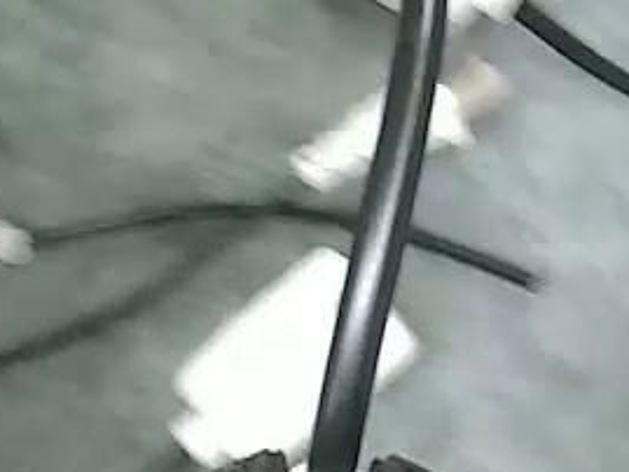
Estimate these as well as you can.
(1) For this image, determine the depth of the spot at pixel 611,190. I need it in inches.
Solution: It's roughly 10.3 inches from the lens.
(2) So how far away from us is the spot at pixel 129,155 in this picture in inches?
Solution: Depth: 10.5 inches.
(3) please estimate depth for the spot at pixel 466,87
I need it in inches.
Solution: 10.4 inches or so.
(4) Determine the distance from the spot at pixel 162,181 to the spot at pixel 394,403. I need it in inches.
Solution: ~3.1 inches
